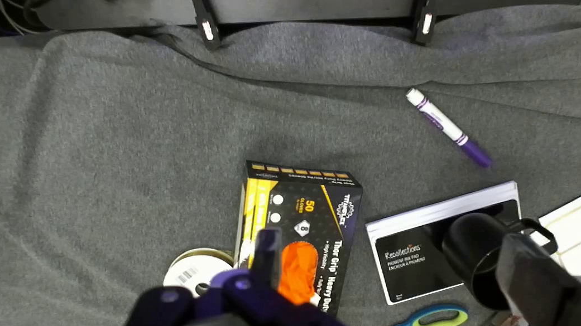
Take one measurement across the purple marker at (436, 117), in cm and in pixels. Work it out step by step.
Physical size ≈ 13.9 cm
Edge pixels: (408, 90), (489, 166)
Size in the image = √((489 - 408)² + (166 - 90)²) = 111 px
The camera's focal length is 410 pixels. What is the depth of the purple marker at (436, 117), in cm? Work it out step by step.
Depth = focal length · physical size / size in the image = 410 · 13.9 / 111 = 51.3 cm
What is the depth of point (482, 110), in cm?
49.5
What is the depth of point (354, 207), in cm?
47.6
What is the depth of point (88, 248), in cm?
53.7
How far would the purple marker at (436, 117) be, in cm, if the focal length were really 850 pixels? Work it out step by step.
Depth = focal length · physical size / size in the image = 850 · 13.9 / 111 = 106.4 cm
